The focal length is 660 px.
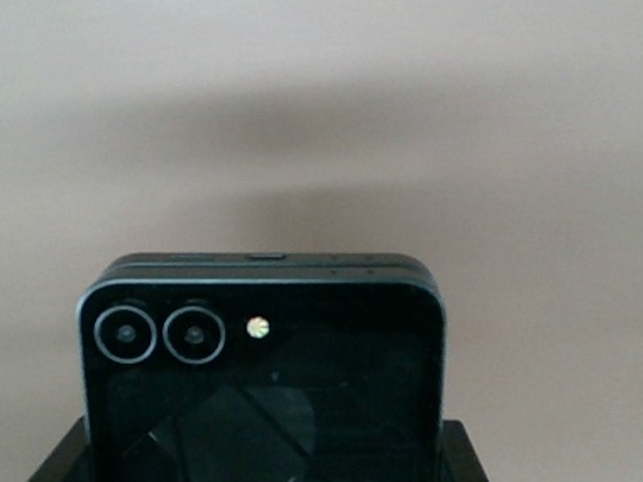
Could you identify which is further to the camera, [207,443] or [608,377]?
[608,377]

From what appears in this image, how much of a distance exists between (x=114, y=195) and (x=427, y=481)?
0.621 ft

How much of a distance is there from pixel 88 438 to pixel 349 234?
0.17 m

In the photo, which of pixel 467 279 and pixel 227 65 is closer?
pixel 227 65

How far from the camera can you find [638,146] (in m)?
0.29

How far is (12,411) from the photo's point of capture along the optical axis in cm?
30.4

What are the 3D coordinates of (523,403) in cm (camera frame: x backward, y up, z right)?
(-32.6, -7.9, 9.8)

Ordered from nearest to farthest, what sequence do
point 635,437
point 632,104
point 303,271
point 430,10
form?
point 303,271 < point 430,10 < point 632,104 < point 635,437

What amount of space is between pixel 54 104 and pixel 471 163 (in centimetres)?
17.6

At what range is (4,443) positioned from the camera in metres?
0.31

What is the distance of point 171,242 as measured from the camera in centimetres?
28.4

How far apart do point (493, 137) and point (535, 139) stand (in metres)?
0.02

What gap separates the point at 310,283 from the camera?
0.408 feet

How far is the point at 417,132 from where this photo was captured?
278 millimetres

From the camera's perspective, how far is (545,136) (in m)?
0.28

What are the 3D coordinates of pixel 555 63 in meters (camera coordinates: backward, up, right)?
(-0.273, 0.075, 0.099)

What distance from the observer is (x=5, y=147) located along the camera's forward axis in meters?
0.27
